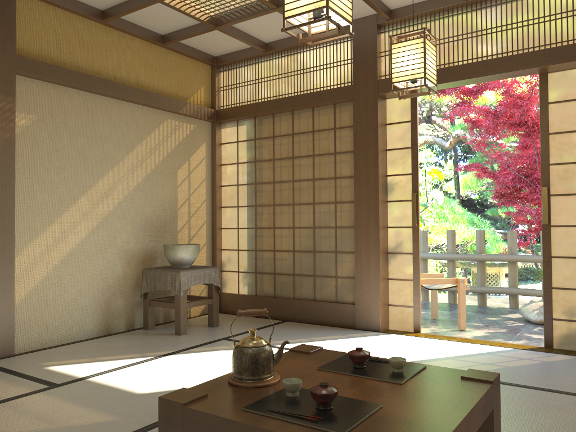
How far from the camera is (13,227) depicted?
3.89m

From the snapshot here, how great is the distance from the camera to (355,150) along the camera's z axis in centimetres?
481

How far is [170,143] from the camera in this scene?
17.5 ft

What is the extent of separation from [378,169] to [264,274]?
5.80 feet

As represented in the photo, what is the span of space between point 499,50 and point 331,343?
9.27 ft

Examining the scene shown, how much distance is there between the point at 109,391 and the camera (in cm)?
299

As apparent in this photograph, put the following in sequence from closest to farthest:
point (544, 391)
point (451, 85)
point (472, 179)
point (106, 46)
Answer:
1. point (544, 391)
2. point (451, 85)
3. point (106, 46)
4. point (472, 179)

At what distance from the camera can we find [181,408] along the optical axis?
1790mm

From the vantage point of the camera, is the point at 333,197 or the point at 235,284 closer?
the point at 333,197

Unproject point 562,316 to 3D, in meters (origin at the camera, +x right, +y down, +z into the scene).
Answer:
(2.19, 0.81, 3.99)

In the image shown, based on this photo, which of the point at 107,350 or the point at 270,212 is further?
the point at 270,212

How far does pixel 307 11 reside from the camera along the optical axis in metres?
2.04

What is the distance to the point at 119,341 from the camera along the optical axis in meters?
4.34

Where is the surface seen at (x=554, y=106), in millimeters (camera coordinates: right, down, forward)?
(2157, -886, 4039)

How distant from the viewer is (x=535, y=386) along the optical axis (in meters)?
3.02

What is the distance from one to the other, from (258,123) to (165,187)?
1.25 m

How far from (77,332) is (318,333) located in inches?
84.3

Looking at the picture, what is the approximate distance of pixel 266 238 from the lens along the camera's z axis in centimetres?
551

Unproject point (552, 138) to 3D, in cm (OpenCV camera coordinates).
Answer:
(214, -63, 405)

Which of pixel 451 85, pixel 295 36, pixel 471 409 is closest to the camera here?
pixel 471 409

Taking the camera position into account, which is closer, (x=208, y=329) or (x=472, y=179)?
(x=208, y=329)

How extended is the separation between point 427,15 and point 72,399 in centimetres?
416

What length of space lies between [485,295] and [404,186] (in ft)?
9.59
